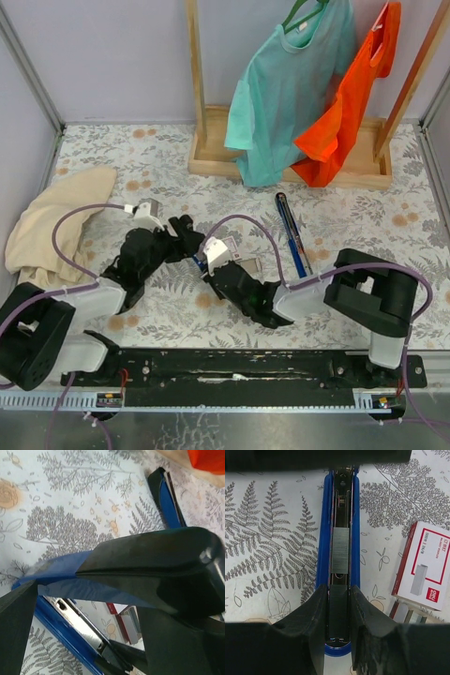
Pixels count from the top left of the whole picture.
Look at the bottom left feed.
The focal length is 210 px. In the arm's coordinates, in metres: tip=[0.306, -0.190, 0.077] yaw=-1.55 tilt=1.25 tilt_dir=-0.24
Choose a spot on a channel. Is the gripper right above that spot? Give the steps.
Channel: pixel (82, 623)
Going straight down, the gripper lands at: (42, 594)
Offset right in the picture ≈ 0.033 m
Offset up in the picture ≈ -0.026 m
Picture right, in the arm's axes = (cos(yaw), sin(yaw)) = (cos(-1.55), sin(-1.55)) = (0.021, -1.000)
Picture up, in the arm's axes = (-sin(yaw), cos(yaw)) = (1.000, 0.021)
Move = offset right × picture right + offset up × picture up = 0.033 × (0.021, -1.000) + (-0.026) × (1.000, 0.021) = (-0.025, -0.034) m
Goal = tip + move = (0.306, -0.190) + (-0.025, -0.034) = (0.281, -0.224) m
Distance to move = √((-0.025)² + (-0.034)²) = 0.042 m
Lined up (within 0.02 m)? 0.042 ≥ 0.02, so no
